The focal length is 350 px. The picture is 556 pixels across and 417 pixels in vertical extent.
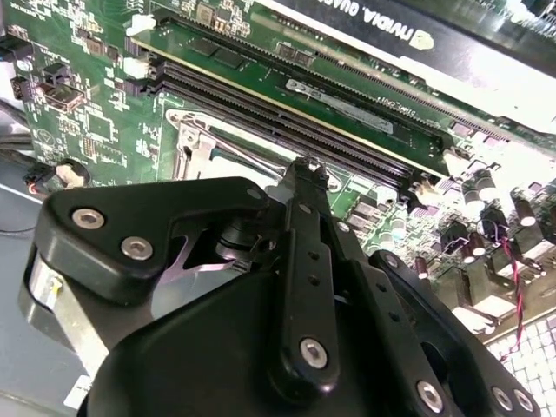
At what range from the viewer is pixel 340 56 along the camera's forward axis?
77mm

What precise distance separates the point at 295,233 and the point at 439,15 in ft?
0.200

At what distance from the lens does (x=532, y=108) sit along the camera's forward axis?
75 millimetres

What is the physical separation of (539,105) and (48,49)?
213 mm

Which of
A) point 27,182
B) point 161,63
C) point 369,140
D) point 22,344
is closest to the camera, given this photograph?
point 369,140

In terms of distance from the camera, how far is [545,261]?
17.0 centimetres

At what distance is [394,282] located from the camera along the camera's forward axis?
0.111 meters

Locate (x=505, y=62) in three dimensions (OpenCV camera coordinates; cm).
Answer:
(4.8, -3.0, 7.1)

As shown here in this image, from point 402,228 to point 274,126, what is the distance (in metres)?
0.089

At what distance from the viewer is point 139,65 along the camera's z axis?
0.152m

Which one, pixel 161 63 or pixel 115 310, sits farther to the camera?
pixel 161 63

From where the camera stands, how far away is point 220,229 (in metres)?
0.107

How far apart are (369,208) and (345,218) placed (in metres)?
0.020

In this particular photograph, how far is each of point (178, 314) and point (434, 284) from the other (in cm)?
19.8

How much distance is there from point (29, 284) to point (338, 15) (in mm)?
93

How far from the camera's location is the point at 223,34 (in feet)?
0.495

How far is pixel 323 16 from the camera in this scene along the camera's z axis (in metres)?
0.074

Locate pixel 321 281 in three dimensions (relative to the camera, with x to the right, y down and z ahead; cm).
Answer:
(1.1, 1.8, 8.3)

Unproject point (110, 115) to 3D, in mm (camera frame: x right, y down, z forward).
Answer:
(-96, -52, 197)

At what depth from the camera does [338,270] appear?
0.104 metres

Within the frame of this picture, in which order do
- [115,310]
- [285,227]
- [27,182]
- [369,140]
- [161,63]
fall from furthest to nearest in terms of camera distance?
[27,182], [161,63], [369,140], [285,227], [115,310]

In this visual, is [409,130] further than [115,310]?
Yes

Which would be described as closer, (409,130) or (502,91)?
(502,91)
